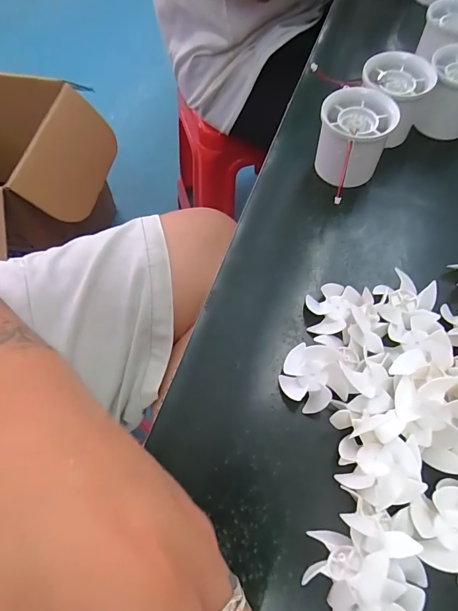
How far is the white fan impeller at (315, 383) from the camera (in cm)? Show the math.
Endpoints: (313, 344), (313, 414)
Actual size ≈ 4.3 cm
Size in pixels = 414 − 344 = 70 px
Focal length ≈ 380 px
Depth = focal length × actual size ÷ size in pixels = 380 × 4.3 ÷ 70 = 23.3 cm
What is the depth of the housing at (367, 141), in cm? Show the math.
Endpoints: (357, 86), (357, 187)
Actual size ≈ 7.9 cm
Size in pixels = 187 − 86 = 101 px
Depth = focal length × actual size ÷ size in pixels = 380 × 7.9 ÷ 101 = 29.7 cm
